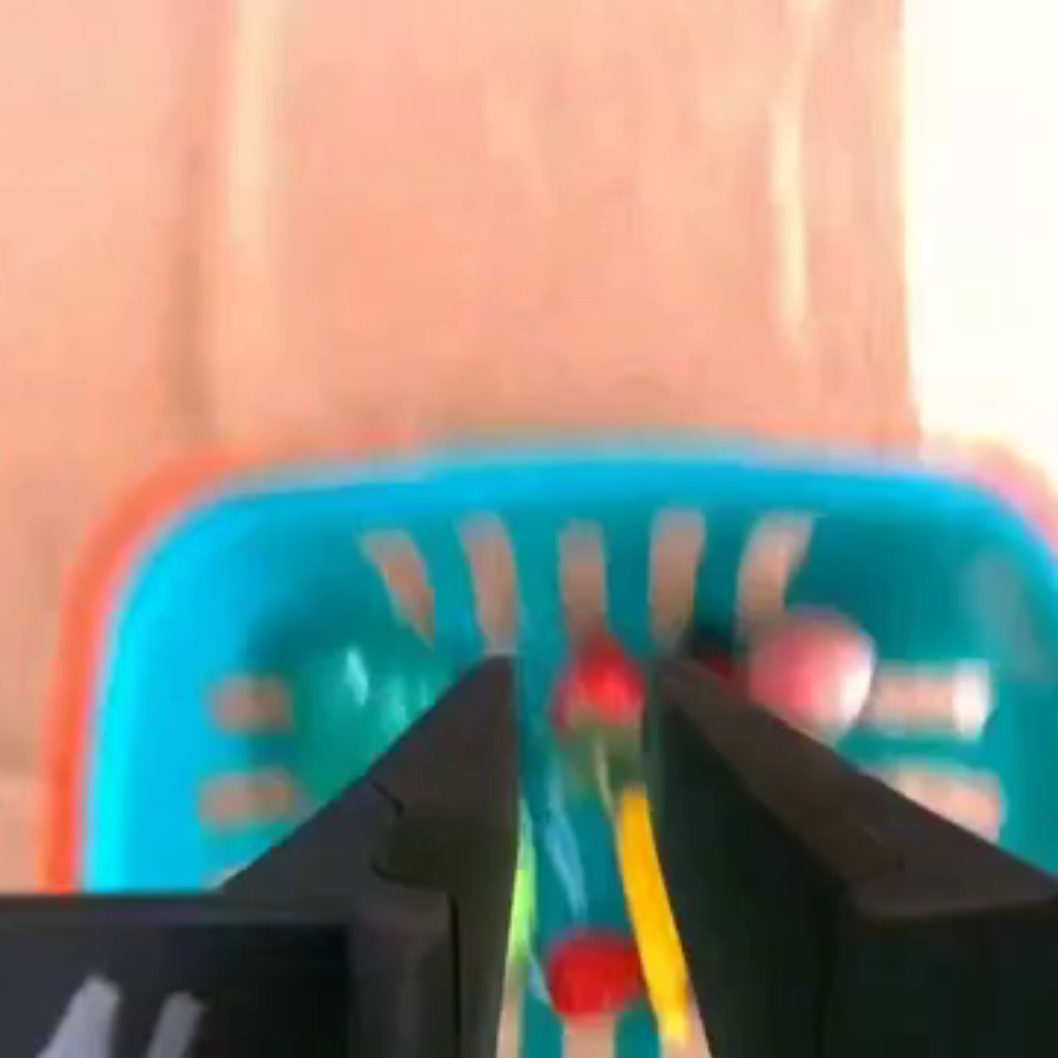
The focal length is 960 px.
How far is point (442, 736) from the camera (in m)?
0.08
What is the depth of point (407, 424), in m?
0.31
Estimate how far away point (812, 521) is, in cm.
25.6
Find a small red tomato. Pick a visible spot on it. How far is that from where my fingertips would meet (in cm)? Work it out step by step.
Where the fingertips would meet: at (594, 692), depth ~ 10.9 cm
Small red tomato: at (595, 974), depth ~ 26.1 cm
Forward = object depth - fingertip depth = 26.1 - 10.9 = 15.2 cm
Right of the fingertips ~ 1.5 cm
Down from the fingertips ~ 10.3 cm
Straight-line distance = sqrt(forward**2 + right**2 + down**2) = sqrt(15.2**2 + 1.5**2 + 10.3**2) = 18.4 cm
